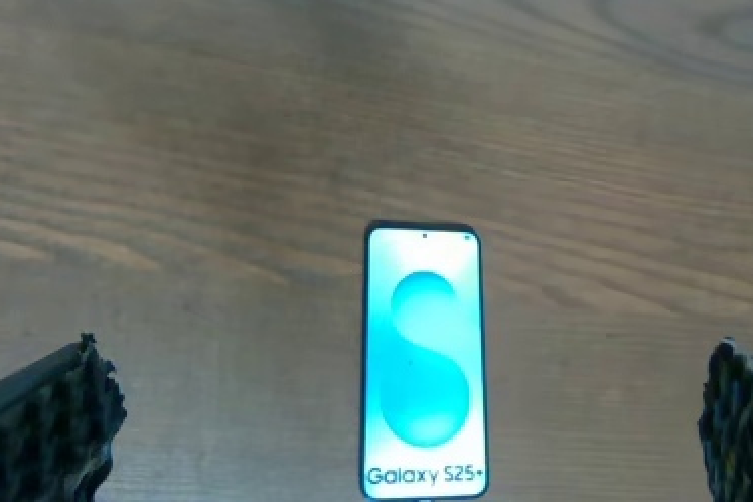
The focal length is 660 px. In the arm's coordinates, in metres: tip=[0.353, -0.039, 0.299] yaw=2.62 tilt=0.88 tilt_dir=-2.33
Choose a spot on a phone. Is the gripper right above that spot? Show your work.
Phone: at (423, 446)
Where the gripper would land: (269, 414)
Gap right in the picture ≈ 0.090 m
Gap up in the picture ≈ -0.016 m
Picture right, in the arm's axes = (cos(yaw), sin(yaw)) = (cos(2.62), sin(2.62)) = (-0.867, 0.498)
Picture up, in the arm's axes = (-sin(yaw), cos(yaw)) = (-0.498, -0.867)
Move = gap right × picture right + gap up × picture up = 0.090 × (-0.867, 0.498) + (-0.016) × (-0.498, -0.867) = (-0.070, 0.059) m
Target = tip + move = (0.353, -0.039) + (-0.070, 0.059) = (0.283, 0.020) m
Distance to move = √((-0.070)² + 0.059²) = 0.092 m
Lined up (within 0.02 m)? 0.092 ≥ 0.02, so no
